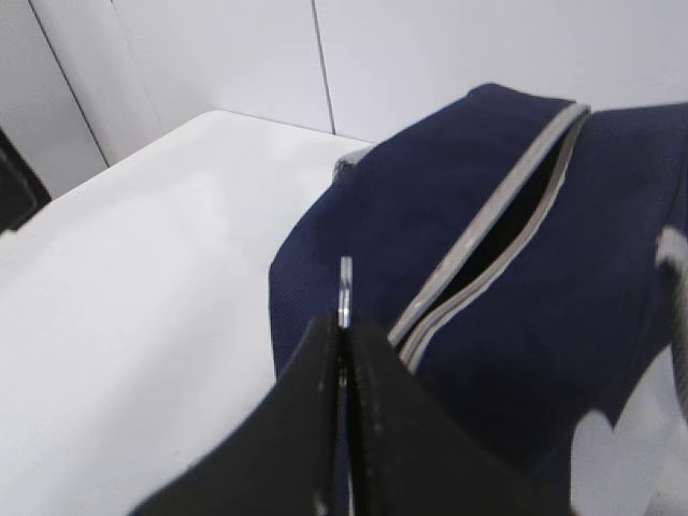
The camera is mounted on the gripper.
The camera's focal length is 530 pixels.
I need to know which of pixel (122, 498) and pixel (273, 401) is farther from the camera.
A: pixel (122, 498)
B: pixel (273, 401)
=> A
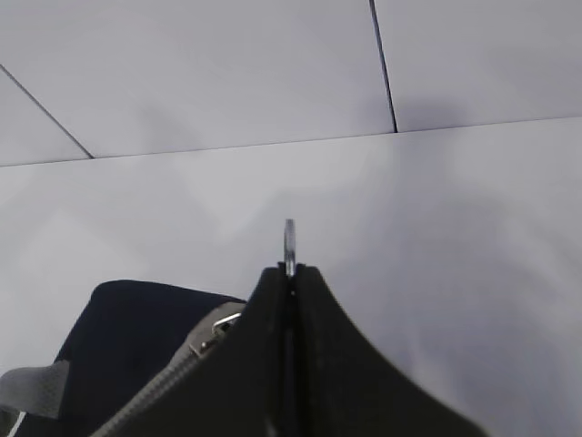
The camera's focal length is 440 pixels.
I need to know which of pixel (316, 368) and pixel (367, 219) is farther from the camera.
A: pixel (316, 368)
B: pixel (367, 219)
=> B
